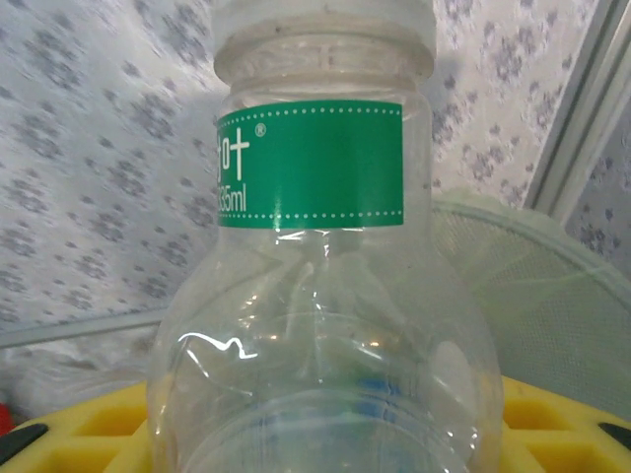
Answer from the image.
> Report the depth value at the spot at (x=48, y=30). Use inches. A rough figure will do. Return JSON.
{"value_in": 12}
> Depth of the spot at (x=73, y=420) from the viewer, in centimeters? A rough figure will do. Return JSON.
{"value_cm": 7}
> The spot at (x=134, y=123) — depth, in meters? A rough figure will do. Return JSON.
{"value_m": 0.37}
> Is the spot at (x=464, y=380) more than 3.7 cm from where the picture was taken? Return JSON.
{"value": true}
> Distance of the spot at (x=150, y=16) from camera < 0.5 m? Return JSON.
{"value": true}
